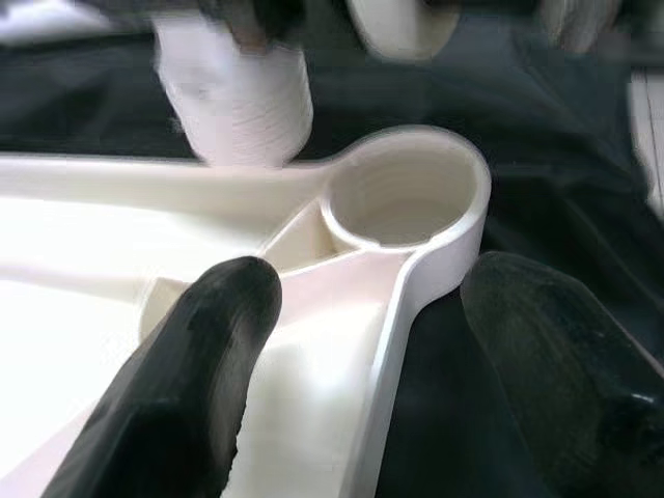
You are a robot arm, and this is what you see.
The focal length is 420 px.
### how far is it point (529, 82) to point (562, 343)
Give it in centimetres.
~21.4 centimetres.

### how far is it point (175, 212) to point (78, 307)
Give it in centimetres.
~6.3 centimetres.

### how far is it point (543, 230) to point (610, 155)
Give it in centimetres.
~5.8 centimetres.

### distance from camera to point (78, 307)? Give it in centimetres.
~19.2 centimetres.

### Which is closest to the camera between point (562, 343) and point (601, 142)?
Point (562, 343).

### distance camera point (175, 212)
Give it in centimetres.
~21.3 centimetres.

